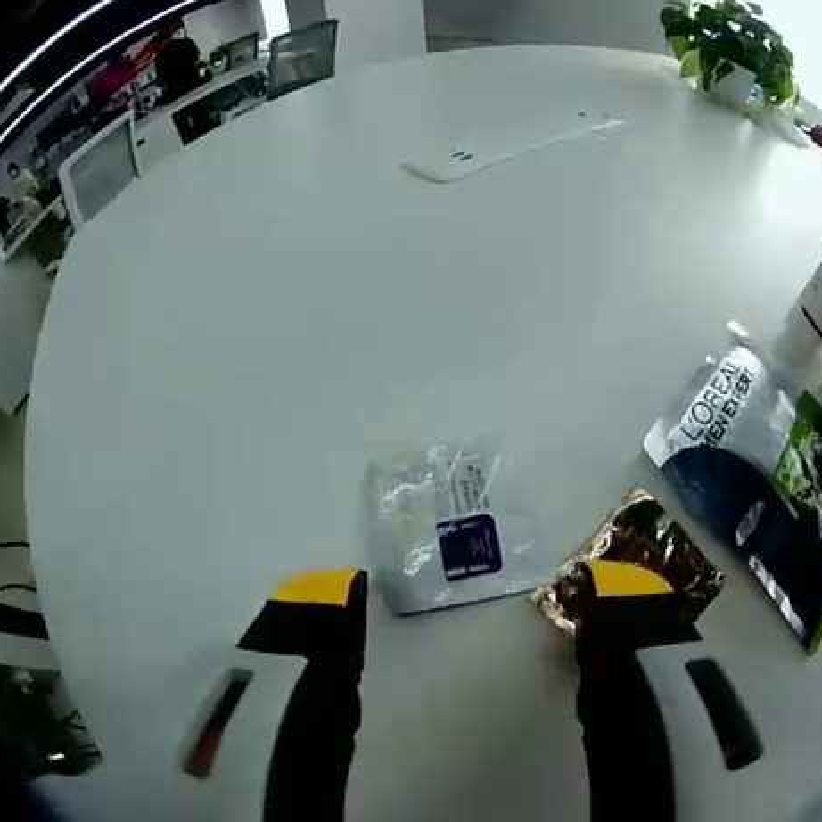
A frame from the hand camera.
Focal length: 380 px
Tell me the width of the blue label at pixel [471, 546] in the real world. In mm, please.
About 22 millimeters.

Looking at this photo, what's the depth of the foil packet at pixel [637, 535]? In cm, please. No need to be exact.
Maybe 13 centimeters.

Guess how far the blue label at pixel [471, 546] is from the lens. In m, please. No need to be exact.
About 0.13 meters.

